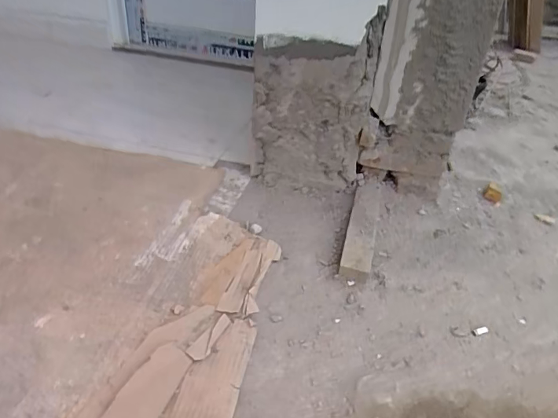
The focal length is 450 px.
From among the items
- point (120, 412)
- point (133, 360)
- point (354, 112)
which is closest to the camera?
point (120, 412)

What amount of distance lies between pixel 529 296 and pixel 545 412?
25.3 centimetres

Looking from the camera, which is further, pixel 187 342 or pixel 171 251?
pixel 171 251

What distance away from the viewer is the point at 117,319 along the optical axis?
71.3 cm

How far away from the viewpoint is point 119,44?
5.998 feet

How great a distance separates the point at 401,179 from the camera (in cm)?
104.7

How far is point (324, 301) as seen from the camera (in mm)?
804

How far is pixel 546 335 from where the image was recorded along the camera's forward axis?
2.534ft

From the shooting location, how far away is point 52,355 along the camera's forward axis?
652mm

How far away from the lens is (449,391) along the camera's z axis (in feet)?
2.17

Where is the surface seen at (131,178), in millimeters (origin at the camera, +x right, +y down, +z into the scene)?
(-339, -70, 1042)

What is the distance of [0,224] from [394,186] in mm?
833

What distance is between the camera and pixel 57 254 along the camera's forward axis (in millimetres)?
805

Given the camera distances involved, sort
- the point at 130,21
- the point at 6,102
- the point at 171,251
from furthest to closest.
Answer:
the point at 130,21 → the point at 6,102 → the point at 171,251

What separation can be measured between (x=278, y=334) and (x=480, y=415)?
1.025ft

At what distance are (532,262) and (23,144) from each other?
1.22 metres

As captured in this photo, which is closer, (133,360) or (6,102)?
(133,360)

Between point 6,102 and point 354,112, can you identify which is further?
point 6,102

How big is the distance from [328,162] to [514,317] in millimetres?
483

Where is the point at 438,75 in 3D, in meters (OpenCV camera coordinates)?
(0.323, -0.269, 0.914)

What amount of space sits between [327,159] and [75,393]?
0.67m

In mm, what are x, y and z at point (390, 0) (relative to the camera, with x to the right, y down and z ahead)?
(204, -380, 826)

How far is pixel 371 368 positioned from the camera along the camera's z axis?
2.271 feet
